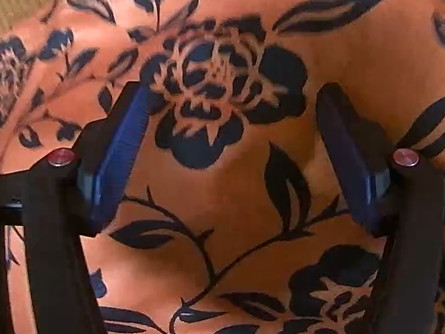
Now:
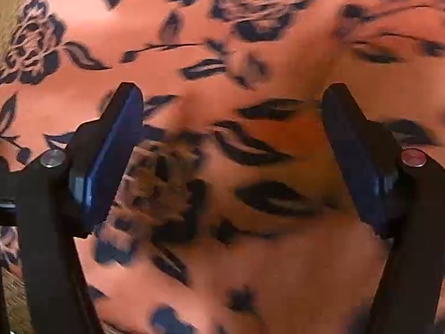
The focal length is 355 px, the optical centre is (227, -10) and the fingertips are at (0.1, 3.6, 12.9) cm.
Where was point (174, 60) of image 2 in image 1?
out of view
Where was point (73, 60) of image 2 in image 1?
out of view
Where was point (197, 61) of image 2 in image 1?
out of view
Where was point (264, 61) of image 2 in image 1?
out of view
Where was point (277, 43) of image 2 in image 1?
[2, 131]
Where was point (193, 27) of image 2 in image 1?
out of view
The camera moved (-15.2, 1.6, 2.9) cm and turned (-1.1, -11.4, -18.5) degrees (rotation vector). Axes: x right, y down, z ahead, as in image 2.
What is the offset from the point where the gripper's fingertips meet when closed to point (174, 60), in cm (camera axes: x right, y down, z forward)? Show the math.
Same point in image 1: out of view, so can't triangulate
Estimated depth ≈ 19.9 cm
Right of the camera = (x - centre x) × depth / focal length = (174 - 227) × 19.9 / 355 = -3.0 cm
Down from the camera = (y - centre y) × depth / focal length = (60 - (-10)) × 19.9 / 355 = 3.9 cm
Offset = (right, down, depth) - fingertips = (-3.0, 3.9, 19.9) - (0.1, 3.6, 12.9) = (-3.1, 0.3, 7.0) cm
Between the fingers? no
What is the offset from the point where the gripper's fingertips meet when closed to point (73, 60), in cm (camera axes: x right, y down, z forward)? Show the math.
Same point in image 1: out of view, so can't triangulate
Estimated depth ≈ 21.9 cm
Right of the camera ≈ -10.3 cm
Down from the camera ≈ 4.7 cm
Offset = (right, down, depth) - fingertips = (-10.3, 4.7, 21.9) - (0.1, 3.6, 12.9) = (-10.4, 1.1, 9.0) cm
Between the fingers? no
